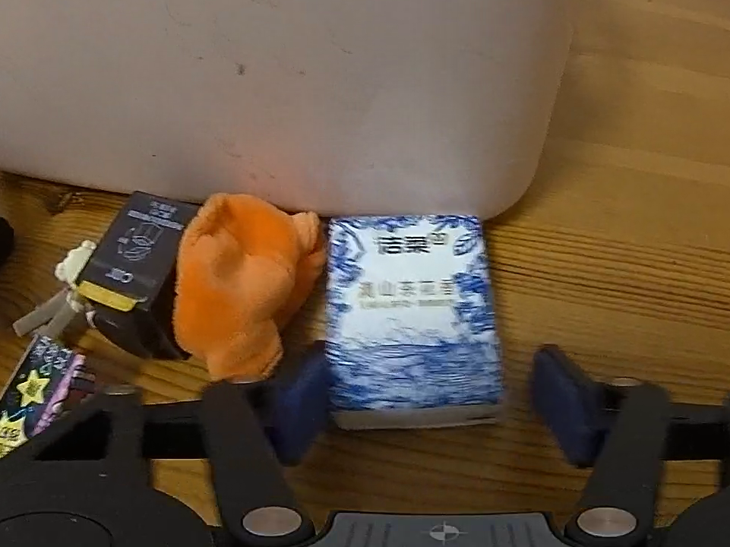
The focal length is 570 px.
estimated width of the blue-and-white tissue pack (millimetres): 45
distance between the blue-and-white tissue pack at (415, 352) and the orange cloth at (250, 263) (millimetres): 53
